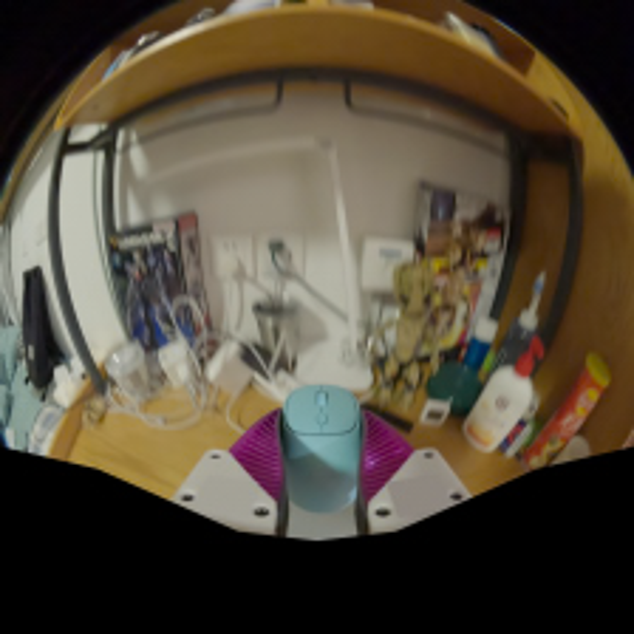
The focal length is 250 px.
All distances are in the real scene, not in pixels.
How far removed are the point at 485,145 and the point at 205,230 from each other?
1.732 ft

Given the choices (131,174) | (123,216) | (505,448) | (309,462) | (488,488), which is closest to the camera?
(309,462)

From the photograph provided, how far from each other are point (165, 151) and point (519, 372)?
2.326ft

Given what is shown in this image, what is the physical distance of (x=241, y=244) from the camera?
440 mm

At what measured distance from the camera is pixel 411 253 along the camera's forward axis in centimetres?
40.2

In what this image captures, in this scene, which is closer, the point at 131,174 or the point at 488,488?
the point at 488,488

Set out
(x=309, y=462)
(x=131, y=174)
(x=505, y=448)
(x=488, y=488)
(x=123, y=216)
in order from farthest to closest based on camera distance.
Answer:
(x=123, y=216) → (x=131, y=174) → (x=505, y=448) → (x=488, y=488) → (x=309, y=462)

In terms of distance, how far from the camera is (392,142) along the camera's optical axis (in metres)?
0.347

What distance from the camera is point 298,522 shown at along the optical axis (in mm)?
223

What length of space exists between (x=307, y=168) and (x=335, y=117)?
11.4cm

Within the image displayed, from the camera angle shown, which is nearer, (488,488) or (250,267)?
(488,488)

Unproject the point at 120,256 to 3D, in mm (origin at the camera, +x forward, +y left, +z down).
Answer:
(359, 390, -119)

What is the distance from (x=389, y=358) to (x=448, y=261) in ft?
0.660

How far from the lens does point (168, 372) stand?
402 mm

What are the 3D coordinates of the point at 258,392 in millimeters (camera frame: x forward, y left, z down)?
(430, 107, 139)

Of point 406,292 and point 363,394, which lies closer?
point 406,292

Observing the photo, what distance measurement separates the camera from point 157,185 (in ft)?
1.226

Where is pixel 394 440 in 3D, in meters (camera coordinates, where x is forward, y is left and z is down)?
(0.109, -0.039, 0.062)

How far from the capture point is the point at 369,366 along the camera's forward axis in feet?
1.530

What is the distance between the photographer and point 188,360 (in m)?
0.418

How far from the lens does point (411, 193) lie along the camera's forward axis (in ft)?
1.293

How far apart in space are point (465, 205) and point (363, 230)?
0.196 meters

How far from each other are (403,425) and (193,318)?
0.428 meters
